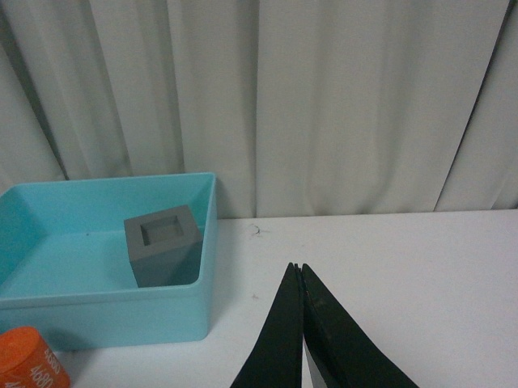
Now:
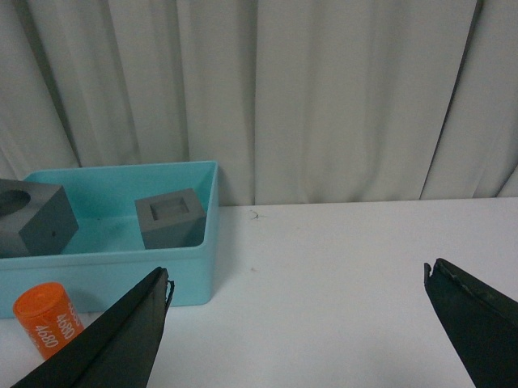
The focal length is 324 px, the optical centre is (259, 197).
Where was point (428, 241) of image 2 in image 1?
[446, 261]
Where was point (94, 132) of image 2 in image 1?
[78, 143]
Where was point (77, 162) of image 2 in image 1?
[62, 174]
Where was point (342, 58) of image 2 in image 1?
[355, 60]
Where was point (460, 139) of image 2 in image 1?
[482, 148]
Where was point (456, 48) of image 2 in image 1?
[485, 48]
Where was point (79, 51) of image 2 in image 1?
[58, 53]
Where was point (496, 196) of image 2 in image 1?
[516, 207]
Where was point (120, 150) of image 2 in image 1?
[108, 161]
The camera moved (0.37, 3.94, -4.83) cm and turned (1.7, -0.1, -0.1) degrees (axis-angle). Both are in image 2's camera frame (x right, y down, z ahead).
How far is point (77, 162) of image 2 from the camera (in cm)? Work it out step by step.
Same point in image 1: (62, 174)
Lens distortion: small
Corrected for the turn = (62, 174) rotated by (-1.7, 0.1, 0.1) degrees = (63, 183)
Disparity in y = 183 - 162 = 21 px
Pixels from centre = 183 - 197 = -14 px
Depth = (focal length · move down - pixels from centre · move ahead) / disparity = (324 · 3.94 - (-14) · (-4.83)) / 21 = (1276.56 - 67.62) / 21 = 1208.94 / 21 = 57.6 cm
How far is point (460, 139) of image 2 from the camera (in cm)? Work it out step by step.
Same point in image 1: (482, 148)
Lens distortion: small
Corrected for the turn = (482, 148) rotated by (-1.7, 0.1, 0.1) degrees = (482, 158)
Disparity in x = 482 - 460 = 22 px
Pixels from centre = 482 - 259 = 223 px
Depth = (focal length · move right - pixels from centre · move ahead) / disparity = (324 · 0.37 - 223 · (-4.83)) / 22 = (119.88 - (-1077.09)) / 22 = 1196.97 / 22 = 54.4 cm
